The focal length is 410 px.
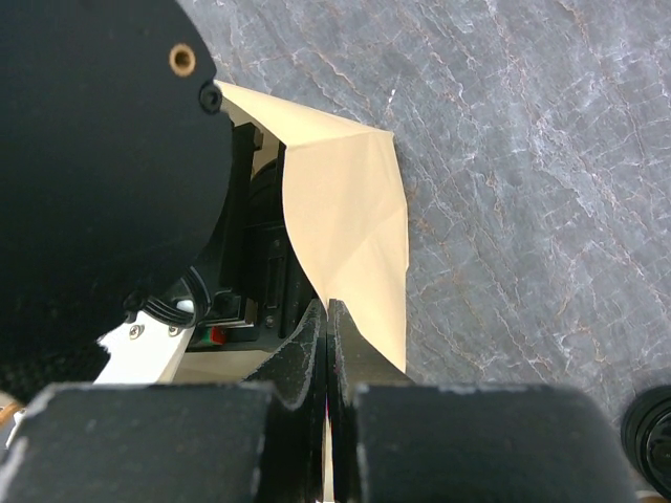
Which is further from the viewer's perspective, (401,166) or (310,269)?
(401,166)

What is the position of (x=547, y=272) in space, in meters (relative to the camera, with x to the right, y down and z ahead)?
(0.192, 0.019, 0.366)

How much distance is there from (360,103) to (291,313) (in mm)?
280

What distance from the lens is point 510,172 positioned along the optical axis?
0.367 metres

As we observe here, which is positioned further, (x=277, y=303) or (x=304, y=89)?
(x=304, y=89)

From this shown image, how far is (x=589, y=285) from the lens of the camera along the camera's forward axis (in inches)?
14.26

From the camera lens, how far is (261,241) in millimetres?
169

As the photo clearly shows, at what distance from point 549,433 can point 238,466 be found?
0.079 feet

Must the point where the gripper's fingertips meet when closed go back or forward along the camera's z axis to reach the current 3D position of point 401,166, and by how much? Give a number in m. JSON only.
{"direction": "forward", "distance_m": 0.228}

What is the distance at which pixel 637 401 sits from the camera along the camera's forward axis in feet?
1.143

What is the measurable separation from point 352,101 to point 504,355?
0.897ft

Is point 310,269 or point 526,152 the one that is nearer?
point 310,269

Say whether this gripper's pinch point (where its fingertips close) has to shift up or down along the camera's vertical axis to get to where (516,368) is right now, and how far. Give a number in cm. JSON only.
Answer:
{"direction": "down", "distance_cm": 8.5}

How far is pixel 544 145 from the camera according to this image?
362mm

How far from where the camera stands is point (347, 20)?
37.8 centimetres

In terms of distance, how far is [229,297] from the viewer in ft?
0.512

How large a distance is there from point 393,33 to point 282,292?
1.032 ft

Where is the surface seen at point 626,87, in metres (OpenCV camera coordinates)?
(0.254, -0.143, 0.352)

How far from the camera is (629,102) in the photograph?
1.156 feet

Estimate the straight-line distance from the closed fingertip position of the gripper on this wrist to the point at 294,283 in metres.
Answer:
0.019

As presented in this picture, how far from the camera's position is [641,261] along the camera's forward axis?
356 mm

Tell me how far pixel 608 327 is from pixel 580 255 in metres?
0.069

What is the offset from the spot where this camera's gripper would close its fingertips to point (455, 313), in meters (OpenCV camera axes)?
(0.114, 0.036, 0.228)

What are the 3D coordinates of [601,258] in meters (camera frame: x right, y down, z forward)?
(0.237, 0.005, 0.360)

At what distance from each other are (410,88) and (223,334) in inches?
11.91
